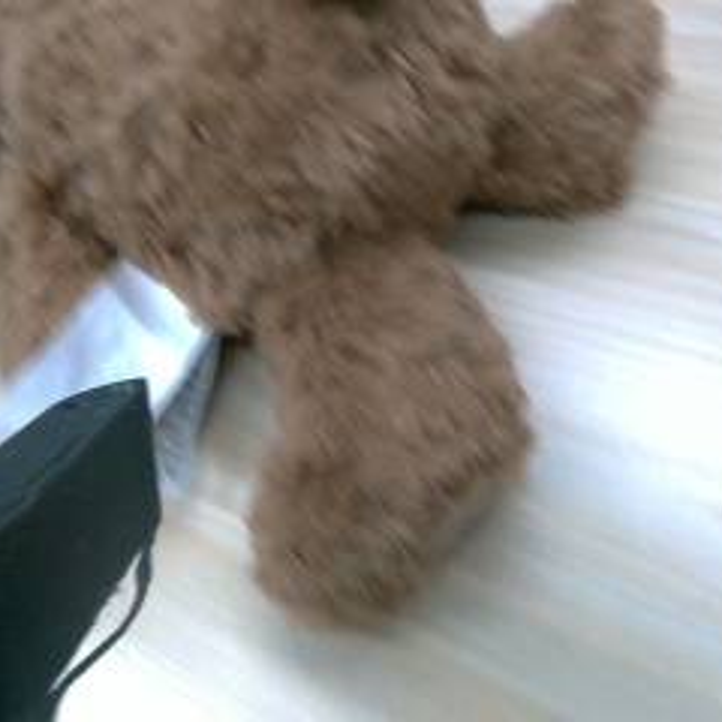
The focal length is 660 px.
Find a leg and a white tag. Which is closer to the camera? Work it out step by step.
Leg: pixel (395, 455), depth: about 16.0 cm
White tag: pixel (130, 338), depth: about 19.7 cm
Depths: 16.0 < 19.7
Closer to the camera: leg
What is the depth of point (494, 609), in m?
0.188
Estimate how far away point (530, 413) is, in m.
0.217
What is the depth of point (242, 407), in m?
0.233
